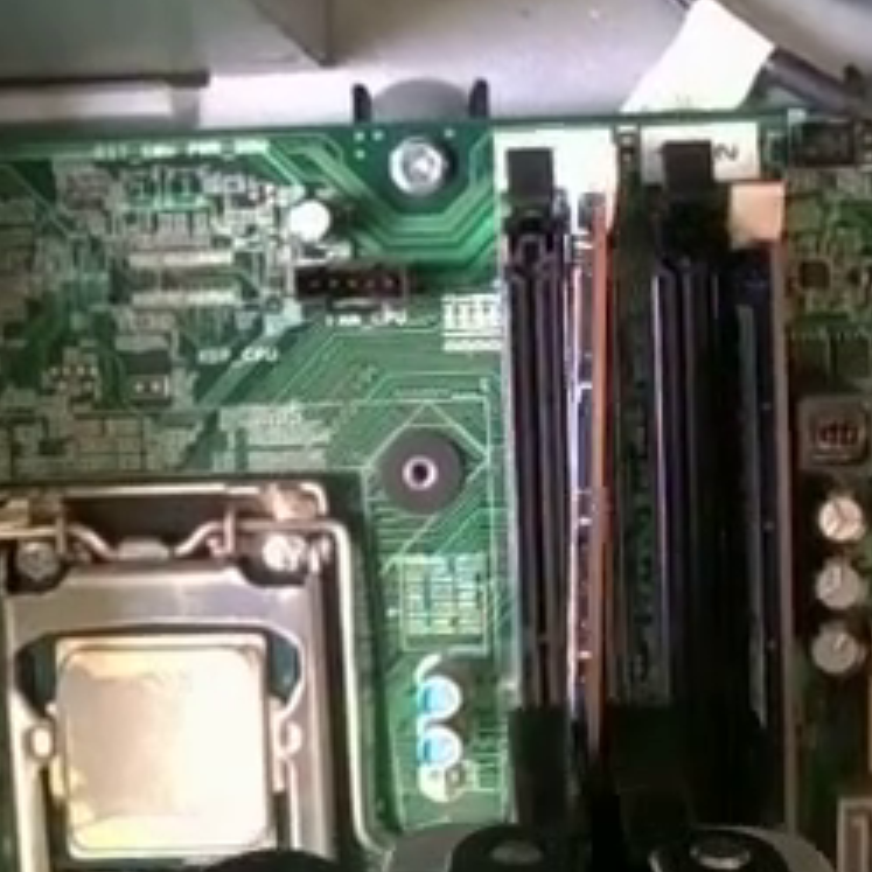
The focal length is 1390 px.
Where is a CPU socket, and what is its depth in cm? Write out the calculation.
Location: (173, 723)
Edge pixels: (10, 714), (333, 678)
Span in the image = √((333 − 10)² + (714 − 678)²) = 325 px
Actual span ≈ 4.7 cm
Distance from the camera = focal length × actual span / span in the image = 1390 × 4.7 / 325 = 20.1 cm
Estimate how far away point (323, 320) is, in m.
0.198
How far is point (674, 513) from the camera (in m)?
0.171
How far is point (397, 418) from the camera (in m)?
0.198
